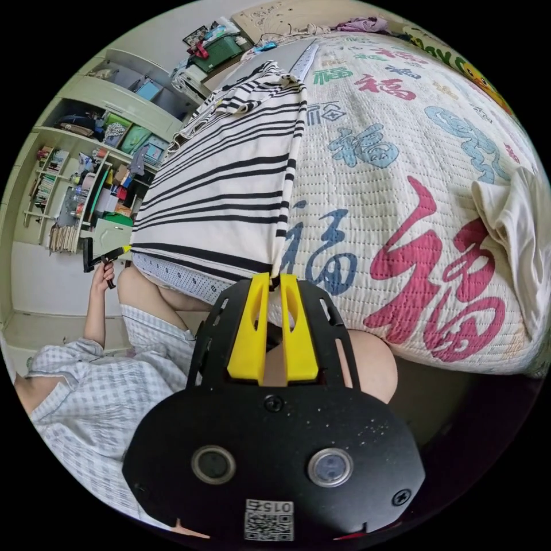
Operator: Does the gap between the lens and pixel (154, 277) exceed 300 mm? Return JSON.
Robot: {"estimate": true}
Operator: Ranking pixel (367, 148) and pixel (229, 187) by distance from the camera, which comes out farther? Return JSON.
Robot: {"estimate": "pixel (229, 187)"}
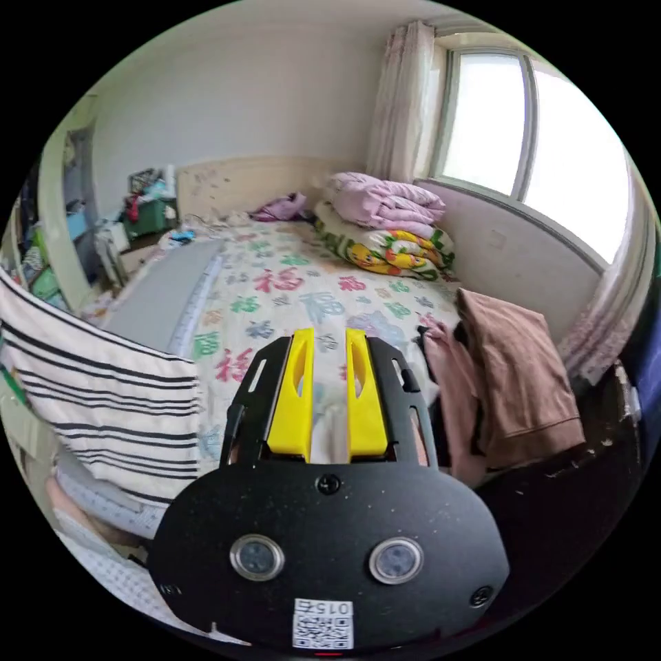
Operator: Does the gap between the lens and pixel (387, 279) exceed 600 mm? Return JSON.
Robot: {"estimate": true}
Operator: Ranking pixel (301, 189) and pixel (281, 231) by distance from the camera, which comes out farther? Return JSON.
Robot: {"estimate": "pixel (301, 189)"}
